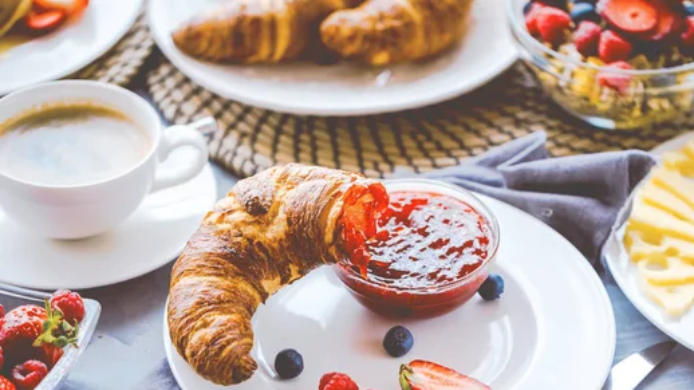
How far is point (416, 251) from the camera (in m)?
0.741
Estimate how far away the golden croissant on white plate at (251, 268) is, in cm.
71.6
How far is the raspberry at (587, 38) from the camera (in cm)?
88.8
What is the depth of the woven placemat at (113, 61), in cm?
95.1
